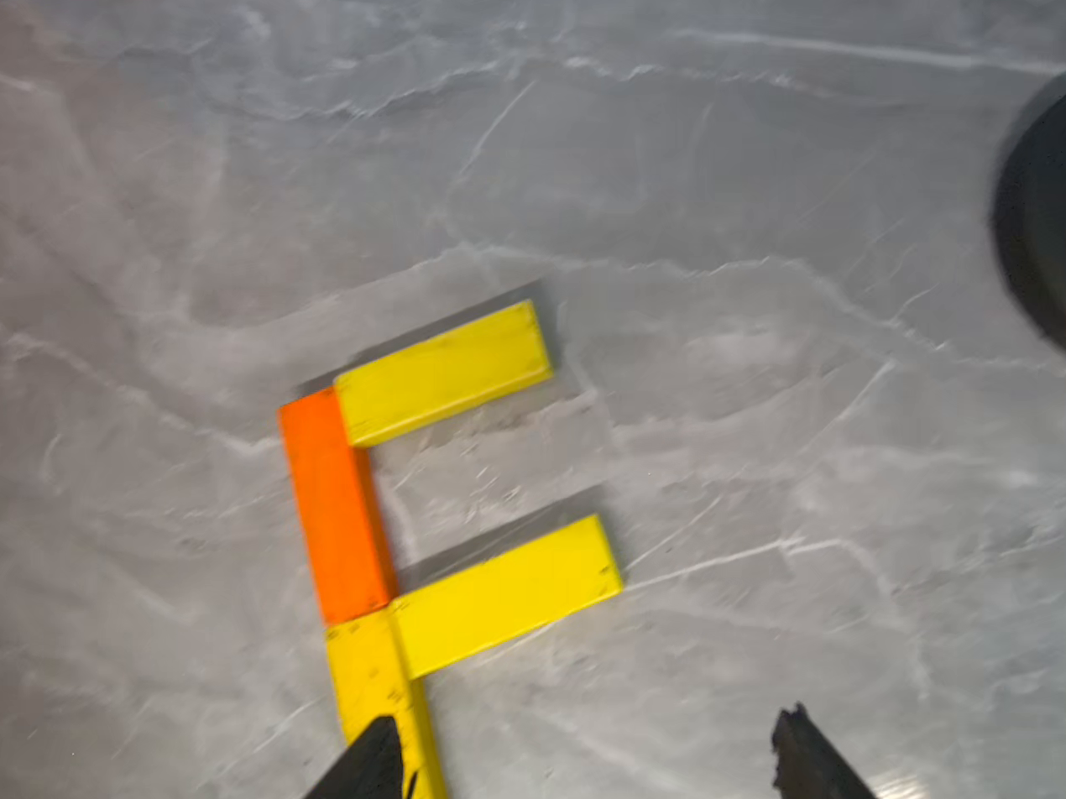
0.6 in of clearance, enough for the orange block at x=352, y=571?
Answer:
nope
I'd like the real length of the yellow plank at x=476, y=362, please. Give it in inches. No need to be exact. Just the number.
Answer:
4
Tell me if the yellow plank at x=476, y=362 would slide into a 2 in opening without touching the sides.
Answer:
yep
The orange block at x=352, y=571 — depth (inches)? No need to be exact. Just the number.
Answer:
9
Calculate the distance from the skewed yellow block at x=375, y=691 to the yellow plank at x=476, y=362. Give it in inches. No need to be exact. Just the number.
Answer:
5
